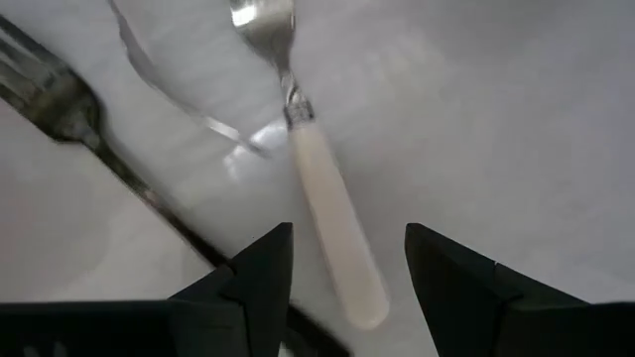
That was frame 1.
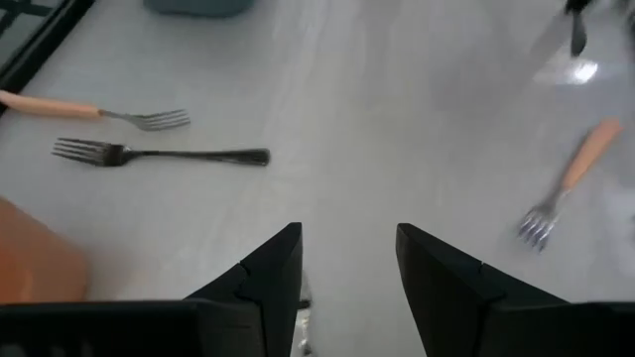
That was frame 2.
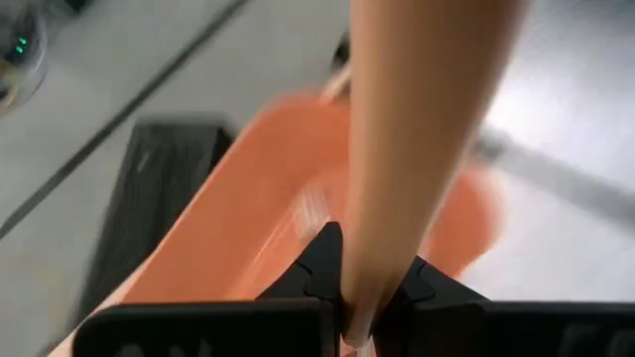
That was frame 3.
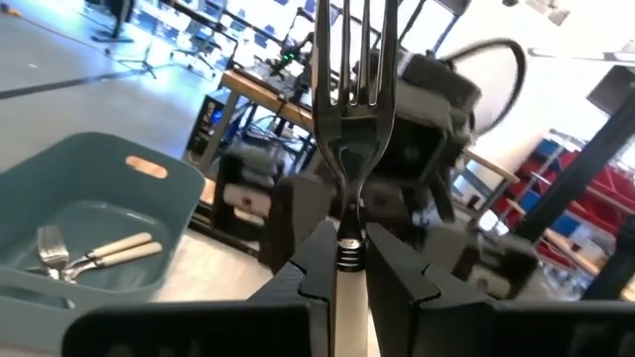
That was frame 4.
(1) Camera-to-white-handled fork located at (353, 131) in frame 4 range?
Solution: Roughly 0.099 m
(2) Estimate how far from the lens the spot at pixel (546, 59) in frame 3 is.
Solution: Roughly 0.369 m
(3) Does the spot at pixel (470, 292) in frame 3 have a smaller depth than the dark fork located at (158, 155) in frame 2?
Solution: Yes
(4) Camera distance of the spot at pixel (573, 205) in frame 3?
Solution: Roughly 0.309 m
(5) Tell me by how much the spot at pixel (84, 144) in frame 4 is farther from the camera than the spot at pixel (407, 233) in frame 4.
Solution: Roughly 0.234 m
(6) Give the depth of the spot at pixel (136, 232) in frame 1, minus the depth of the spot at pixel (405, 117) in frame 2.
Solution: -0.240 m
